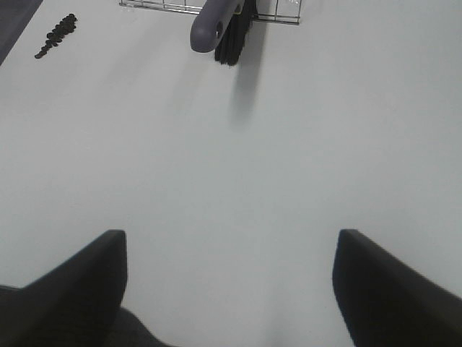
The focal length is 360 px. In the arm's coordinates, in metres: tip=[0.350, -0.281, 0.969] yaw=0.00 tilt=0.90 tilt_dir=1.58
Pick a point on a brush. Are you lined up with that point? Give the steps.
Brush: at (220, 22)
Going straight down, the gripper lands at: (226, 332)
Error right in the image ≈ -0.008 m
Error up in the image ≈ 0.276 m
Image right, in the arm's axes = (cos(yaw), sin(yaw)) = (cos(0.00), sin(0.00)) = (1.000, 0.000)
Image up, in the arm's axes = (-sin(yaw), cos(yaw)) = (0.000, 1.000)
Move = error right × image right + error up × image up = -0.008 × (1.000, 0.000) + 0.276 × (0.000, 1.000) = (-0.008, 0.276) m
Target = tip + move = (0.350, -0.281) + (-0.008, 0.276) = (0.342, -0.005) m
Distance to move = √((-0.008)² + 0.276²) = 0.276 m
Lined up (within 0.02 m)? 0.276 ≥ 0.02, so no
